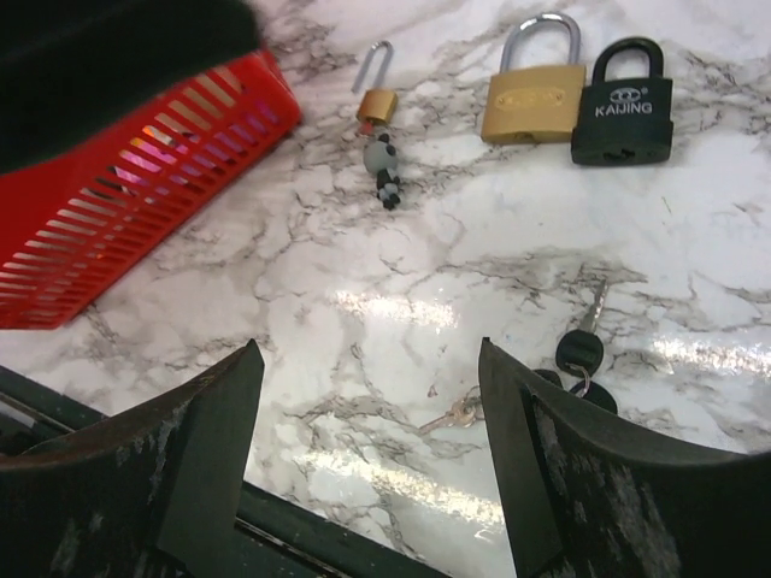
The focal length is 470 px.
Query: Is the key located at (580, 348) less than 9 cm from the gripper's fingertips?
Result: nope
Query: Tell me how much farther the gripper must advance to line up with the black padlock located at (624, 127). [centimeters] Leave out the unit.
Result: 17.8
Query: Is the gripper going to be short of the brass padlock located at (534, 101) even after moving 10 cm in the direction it points?
Result: yep
Query: what sideways move puts the gripper in line with the black padlock located at (624, 127) in centimeters? Leave out the unit. Positive means left.
Result: -15.1
